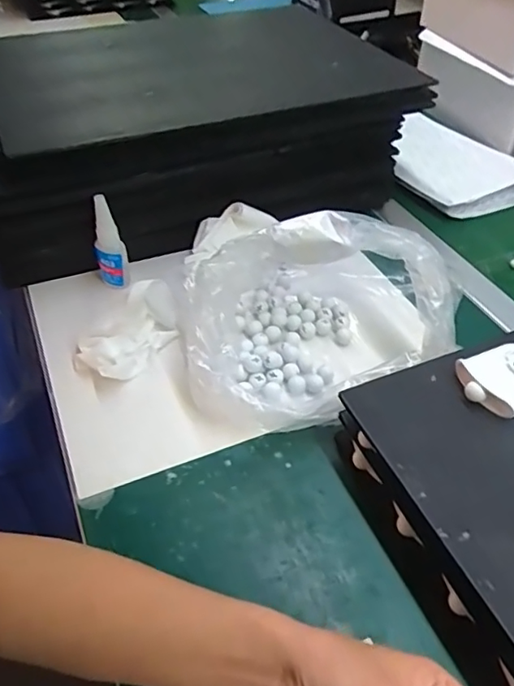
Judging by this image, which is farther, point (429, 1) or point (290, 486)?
point (429, 1)

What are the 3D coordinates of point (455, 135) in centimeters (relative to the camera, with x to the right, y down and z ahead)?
(29.5, -31.0, 82.7)

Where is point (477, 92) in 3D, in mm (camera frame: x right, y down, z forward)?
(314, -357, 790)

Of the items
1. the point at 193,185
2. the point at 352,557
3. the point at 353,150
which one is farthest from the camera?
the point at 353,150

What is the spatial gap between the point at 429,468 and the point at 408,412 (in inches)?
1.99

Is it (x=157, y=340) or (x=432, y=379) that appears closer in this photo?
(x=432, y=379)

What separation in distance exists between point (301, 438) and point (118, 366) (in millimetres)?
177

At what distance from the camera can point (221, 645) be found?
30.1 centimetres

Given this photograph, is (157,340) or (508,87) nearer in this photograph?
(157,340)

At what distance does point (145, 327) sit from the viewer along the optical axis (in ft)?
1.766

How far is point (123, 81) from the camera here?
0.617 metres

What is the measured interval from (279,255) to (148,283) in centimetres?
12.8

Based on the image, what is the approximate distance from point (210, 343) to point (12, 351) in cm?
26.2

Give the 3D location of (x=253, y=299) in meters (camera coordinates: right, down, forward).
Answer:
(-0.003, -0.046, 0.586)

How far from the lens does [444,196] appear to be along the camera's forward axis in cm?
73.4

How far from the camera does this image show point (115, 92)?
0.601 m

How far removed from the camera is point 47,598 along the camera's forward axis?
320 mm

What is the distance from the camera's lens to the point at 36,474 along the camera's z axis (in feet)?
2.476

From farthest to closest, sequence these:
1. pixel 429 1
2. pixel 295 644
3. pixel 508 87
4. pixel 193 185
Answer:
pixel 429 1 → pixel 508 87 → pixel 193 185 → pixel 295 644

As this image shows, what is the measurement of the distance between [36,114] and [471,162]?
22.78 inches

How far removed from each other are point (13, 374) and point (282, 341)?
12.51 inches

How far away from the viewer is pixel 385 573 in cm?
39.4

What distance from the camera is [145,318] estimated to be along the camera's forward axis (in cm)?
55.0
